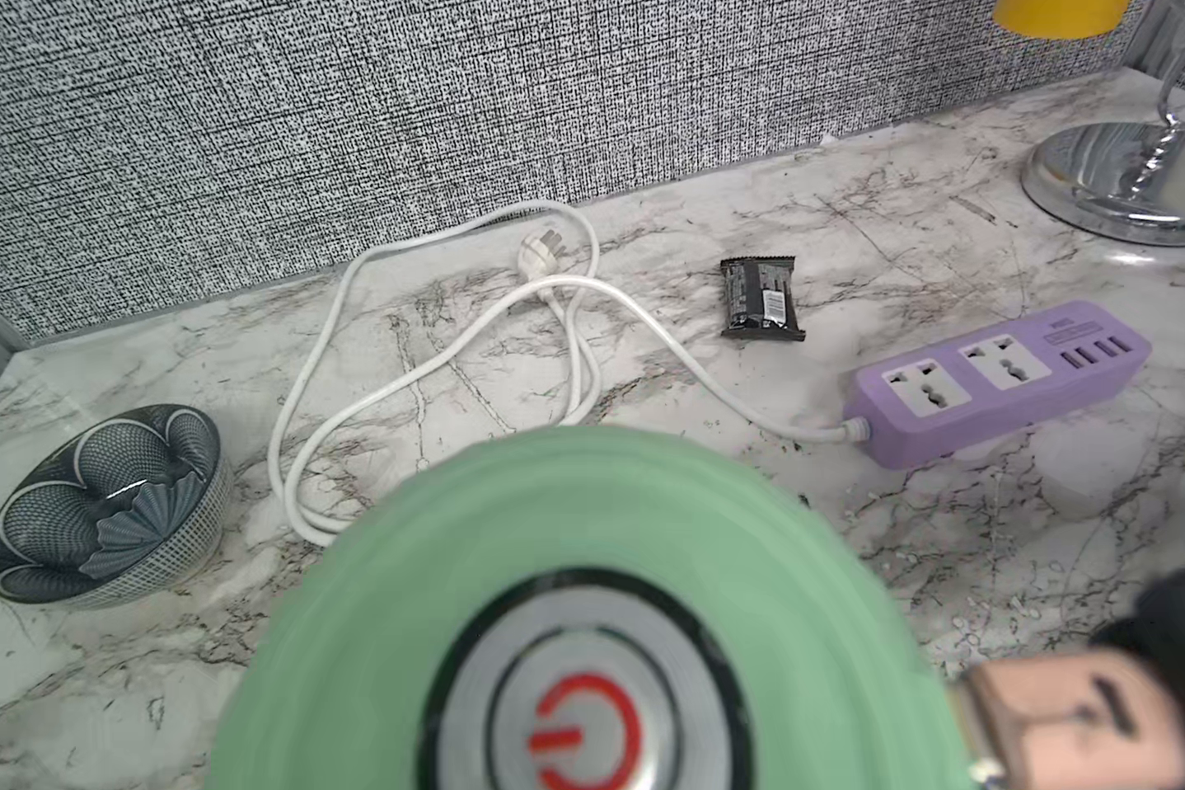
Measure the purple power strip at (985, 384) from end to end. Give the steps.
Real size ≈ 15.9 cm
Endpoints: (869, 423), (1137, 334)
Size in pixels = √((1137 − 869)² + (423 − 334)²) = 282 px
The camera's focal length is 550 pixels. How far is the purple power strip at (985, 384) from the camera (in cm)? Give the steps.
Distance from the camera = focal length × real size ÷ size in pixels = 550 × 15.9 ÷ 282 = 31.0 cm
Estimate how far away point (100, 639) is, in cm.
29.5
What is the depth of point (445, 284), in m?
0.457
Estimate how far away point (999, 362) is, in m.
0.305
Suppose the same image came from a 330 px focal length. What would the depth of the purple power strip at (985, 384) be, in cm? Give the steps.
Distance from the camera = focal length × real size ÷ size in pixels = 330 × 15.9 ÷ 282 = 18.6 cm
